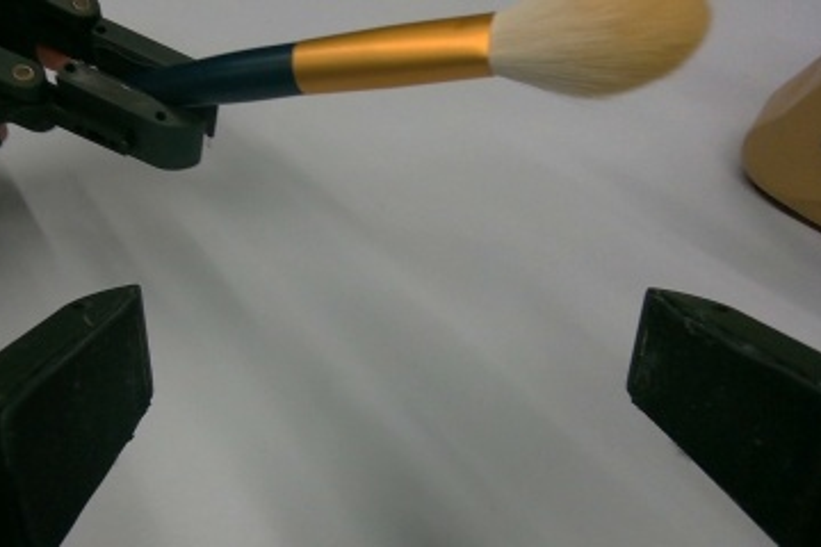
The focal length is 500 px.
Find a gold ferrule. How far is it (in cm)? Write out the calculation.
Location: (429, 51)
Endpoints: (295, 69), (488, 45)
Apparent span = sqrt((488 - 295)^2 + (69 - 45)^2) = 194 px
Actual span: about 4.4 cm
Depth = focal length * actual span / apparent span = 500 * 4.4 / 194 = 11.3 cm
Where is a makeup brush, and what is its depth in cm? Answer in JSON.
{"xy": [587, 49], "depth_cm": 9.3}
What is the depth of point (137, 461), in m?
0.160
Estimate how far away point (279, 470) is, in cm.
15.2
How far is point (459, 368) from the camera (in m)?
0.161
